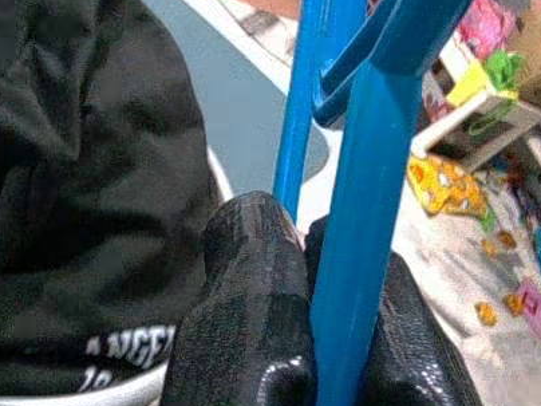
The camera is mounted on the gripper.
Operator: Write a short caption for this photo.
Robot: Gripper at a blue bar beside black fabric
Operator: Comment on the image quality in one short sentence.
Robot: The image is somewhat grainy and soft, with the background slightly blurred.
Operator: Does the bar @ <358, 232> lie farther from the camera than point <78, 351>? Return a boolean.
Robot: False
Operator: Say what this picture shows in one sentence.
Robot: A close-up from a gripper camera shows black gripper fingers at a blue bar, with black fabric bearing white lettering on the left and a clutter of colorful items on the right.
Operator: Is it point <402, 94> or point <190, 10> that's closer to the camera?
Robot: For point <402, 94> versus point <190, 10>, closer to the camera is point <402, 94>.
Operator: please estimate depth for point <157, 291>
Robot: The estimated depth of point <157, 291> from the camera is 31.6 centimeters.
